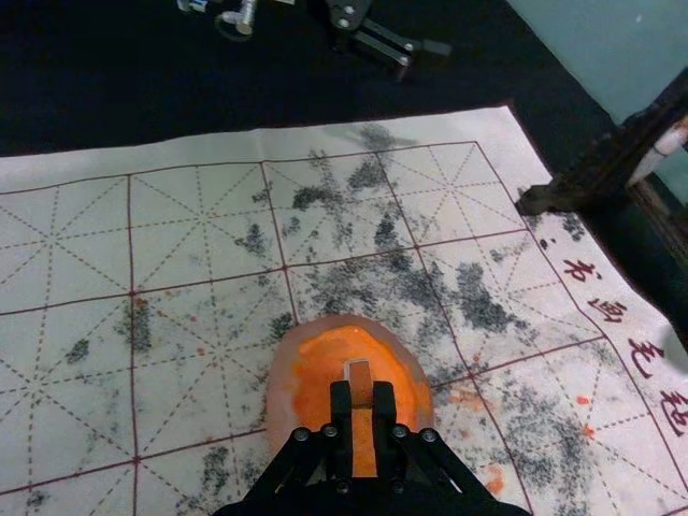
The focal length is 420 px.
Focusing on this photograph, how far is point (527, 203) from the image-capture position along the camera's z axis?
33.4 cm

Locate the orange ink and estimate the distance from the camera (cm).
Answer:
[316,376], 24.0 cm

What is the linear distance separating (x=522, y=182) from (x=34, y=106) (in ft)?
1.341

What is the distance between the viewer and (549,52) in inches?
18.78

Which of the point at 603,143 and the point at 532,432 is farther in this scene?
the point at 603,143

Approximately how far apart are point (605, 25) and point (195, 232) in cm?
44.1

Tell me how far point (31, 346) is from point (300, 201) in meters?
0.193

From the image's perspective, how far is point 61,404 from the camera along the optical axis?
0.228m

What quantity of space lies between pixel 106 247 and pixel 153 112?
13.5 cm

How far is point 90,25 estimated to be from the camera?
0.402m

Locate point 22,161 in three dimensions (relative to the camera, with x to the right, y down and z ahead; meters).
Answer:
(-0.236, -0.071, 0.310)

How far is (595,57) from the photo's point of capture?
17.04 inches

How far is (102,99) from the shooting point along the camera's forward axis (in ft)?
1.156

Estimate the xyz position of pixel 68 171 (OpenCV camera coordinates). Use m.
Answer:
(-0.202, -0.064, 0.310)

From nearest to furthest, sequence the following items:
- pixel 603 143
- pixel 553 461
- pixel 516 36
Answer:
pixel 553 461
pixel 603 143
pixel 516 36

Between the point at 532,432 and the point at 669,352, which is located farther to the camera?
the point at 669,352

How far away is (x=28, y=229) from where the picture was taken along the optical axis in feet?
0.925

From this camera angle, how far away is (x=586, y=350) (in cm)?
27.3
